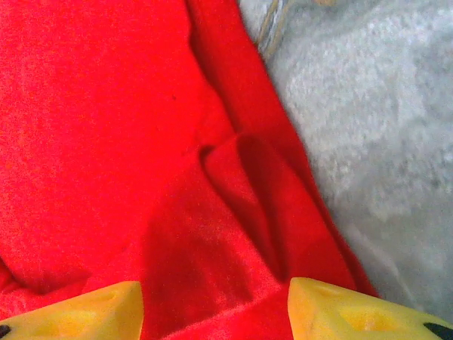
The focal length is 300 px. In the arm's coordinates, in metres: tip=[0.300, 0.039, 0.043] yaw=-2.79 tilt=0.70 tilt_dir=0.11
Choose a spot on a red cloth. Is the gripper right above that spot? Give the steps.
Red cloth: at (137, 149)
Going straight down, the gripper lands at: (243, 270)
Error right in the picture ~ -0.068 m
Error up in the picture ~ 0.036 m
Picture right, in the arm's axes = (cos(yaw), sin(yaw)) = (cos(-2.79), sin(-2.79)) = (-0.939, -0.344)
Picture up, in the arm's axes = (-sin(yaw), cos(yaw)) = (0.344, -0.939)
Move = error right * picture right + error up * picture up = -0.068 * (-0.939, -0.344) + 0.036 * (0.344, -0.939) = (0.076, -0.010) m
Goal = tip + move = (0.300, 0.039) + (0.076, -0.010) = (0.376, 0.029) m
Length of the move = sqrt(0.076**2 + (-0.010)**2) = 0.077 m
Lined up (within 0.02 m)? 0.077 >= 0.02, so no
